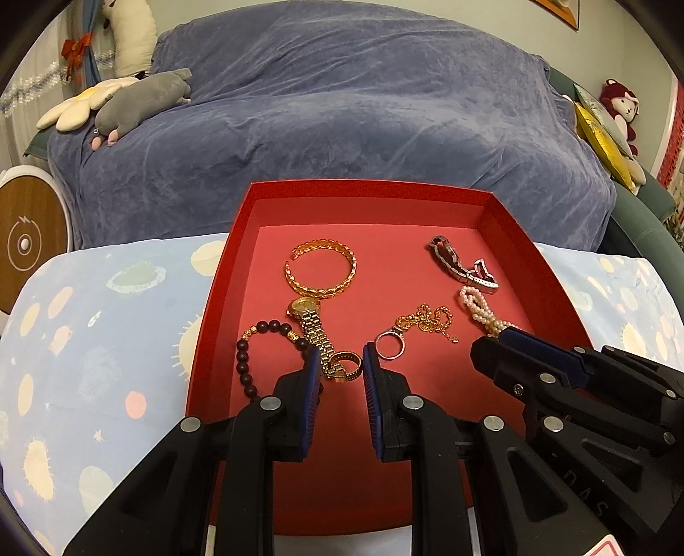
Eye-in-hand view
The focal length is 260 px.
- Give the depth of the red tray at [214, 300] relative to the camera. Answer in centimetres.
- 13.6 cm
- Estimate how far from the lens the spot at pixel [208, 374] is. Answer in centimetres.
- 11.8 cm
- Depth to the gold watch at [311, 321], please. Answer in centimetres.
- 17.1 cm
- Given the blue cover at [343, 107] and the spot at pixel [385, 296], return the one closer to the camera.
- The spot at pixel [385, 296]
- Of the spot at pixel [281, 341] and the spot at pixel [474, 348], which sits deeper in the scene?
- The spot at pixel [281, 341]
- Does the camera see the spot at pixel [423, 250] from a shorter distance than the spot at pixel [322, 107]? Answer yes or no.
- Yes
